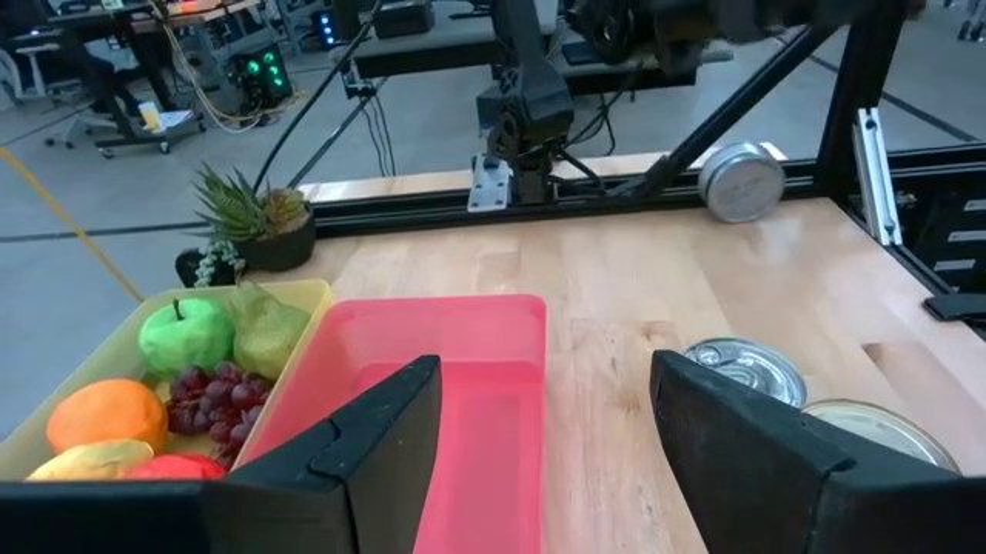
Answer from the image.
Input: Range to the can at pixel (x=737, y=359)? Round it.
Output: The camera sees the can at pixel (x=737, y=359) at a depth of 36 cm.
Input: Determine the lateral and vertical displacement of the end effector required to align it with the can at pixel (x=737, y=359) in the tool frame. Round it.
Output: To center the can at pixel (x=737, y=359) on the tool axis, the gripper moves 17 cm to the right and 12 cm down.
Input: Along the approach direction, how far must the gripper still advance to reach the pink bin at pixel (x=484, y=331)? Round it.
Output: Along where the gripper points, the separation between its tips and the pink bin is 30 cm.
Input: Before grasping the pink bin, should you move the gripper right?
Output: No
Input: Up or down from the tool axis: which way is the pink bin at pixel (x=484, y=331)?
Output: In the tool frame, pointing straight at the pink bin at pixel (x=484, y=331) requires the gripper to move down.
